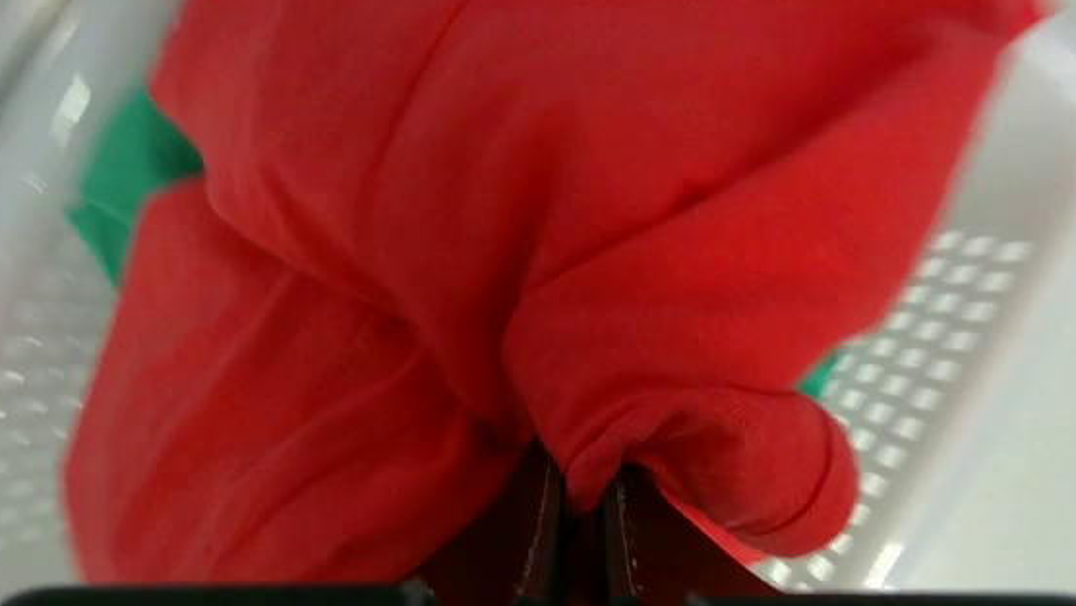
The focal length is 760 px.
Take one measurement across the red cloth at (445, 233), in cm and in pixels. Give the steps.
Actual size ~ 15.9 cm
Endpoints: (140, 233), (926, 233)
Apparent size = 926 - 140 = 786 px
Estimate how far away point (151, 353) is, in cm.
15.1
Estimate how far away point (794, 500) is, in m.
0.13
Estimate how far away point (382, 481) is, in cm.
13.1
